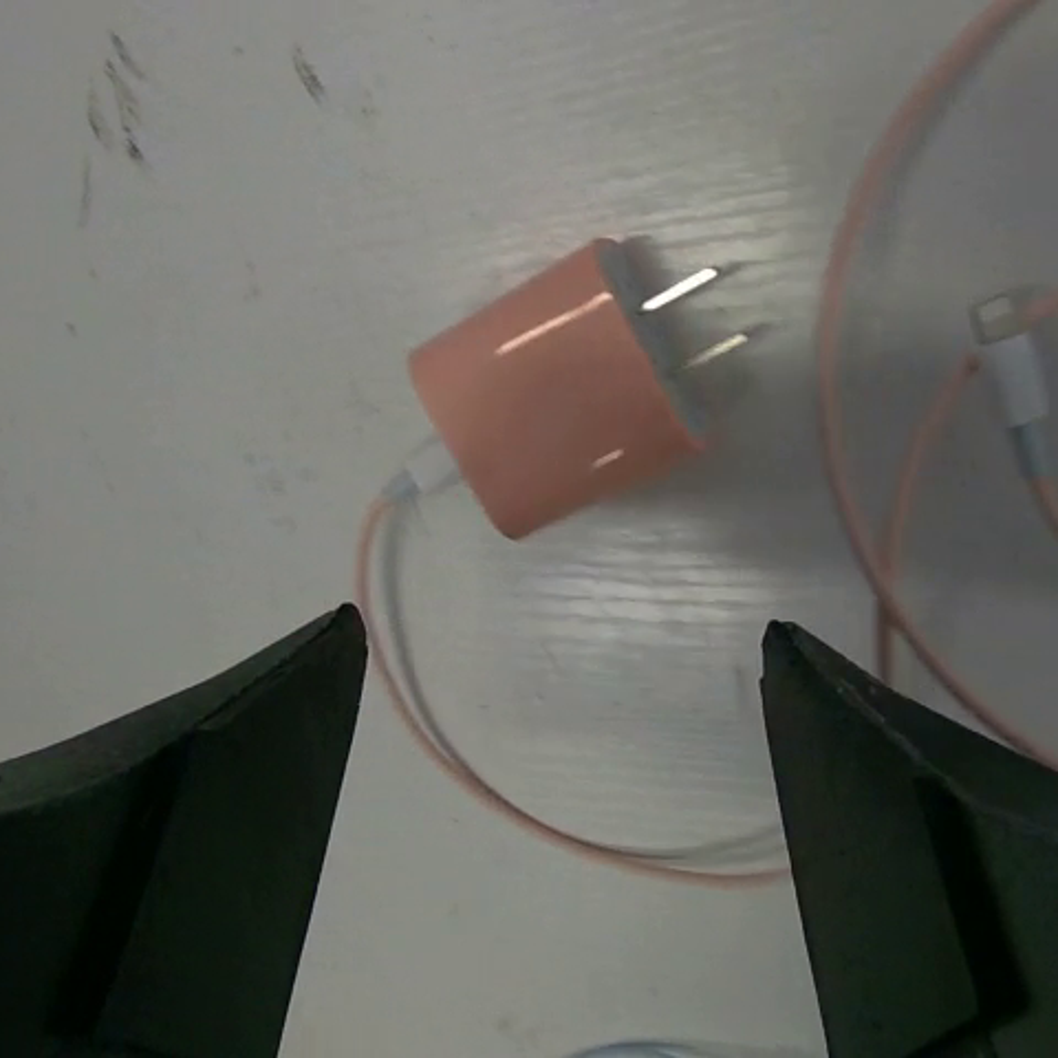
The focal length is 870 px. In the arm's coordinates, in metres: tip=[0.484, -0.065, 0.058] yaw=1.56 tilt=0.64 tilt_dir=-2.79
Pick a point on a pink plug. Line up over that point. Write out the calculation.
Pink plug: pixel (549, 417)
Spot straight below the gripper: (619, 564)
Gap right in the image ≈ -0.005 m
Gap up in the image ≈ 0.036 m
Image right, in the arm's axes = (cos(yaw), sin(yaw)) = (cos(1.56), sin(1.56)) = (0.011, 1.000)
Image up, in the arm's axes = (-sin(yaw), cos(yaw)) = (-1.000, 0.011)
Move = gap right × image right + gap up × image up = -0.005 × (0.011, 1.000) + 0.036 × (-1.000, 0.011) = (-0.036, -0.005) m
Target = tip + move = (0.484, -0.065) + (-0.036, -0.005) = (0.448, -0.070) m
Distance to move = √((-0.036)² + (-0.005)²) = 0.036 m
Lined up before moving (within 0.02 m)? 0.036 ≥ 0.02, so no
